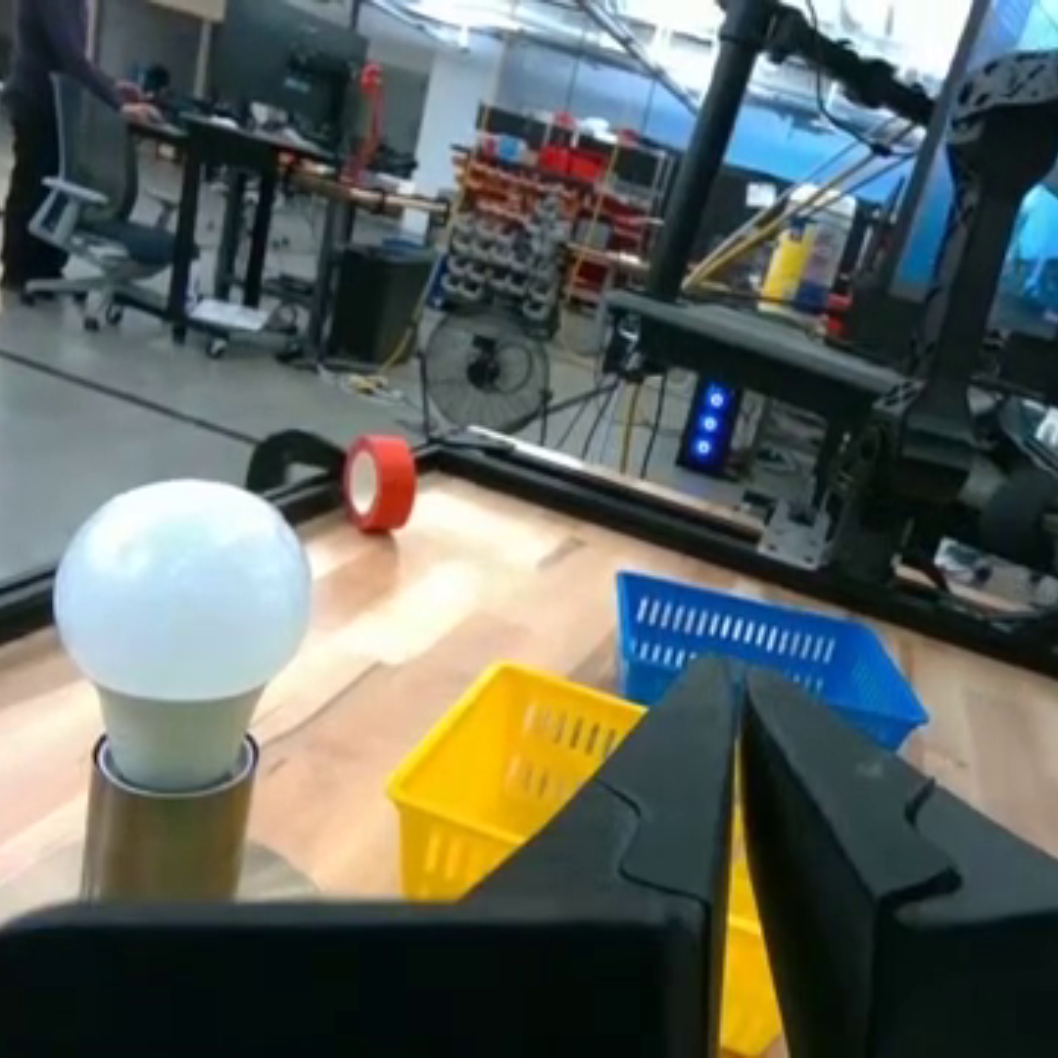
The red tape roll located at [383, 471] is roughly 5.0 cm across.
The Euclidean distance from the red tape roll located at [383, 471] to the light bulb located at [180, 583] measures 41.6 cm.
Of the red tape roll located at [383, 471] and the light bulb located at [180, 583], the more remote from the camera is the red tape roll.
